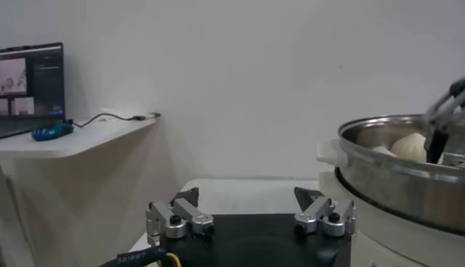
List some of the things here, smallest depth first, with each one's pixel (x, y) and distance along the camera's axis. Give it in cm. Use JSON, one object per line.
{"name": "metal steamer pot", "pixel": [428, 194], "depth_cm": 24.9}
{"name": "white steamed bun", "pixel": [410, 146], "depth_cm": 40.4}
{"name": "blue computer mouse", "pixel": [63, 128], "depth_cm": 58.8}
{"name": "laptop", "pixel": [32, 91], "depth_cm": 82.0}

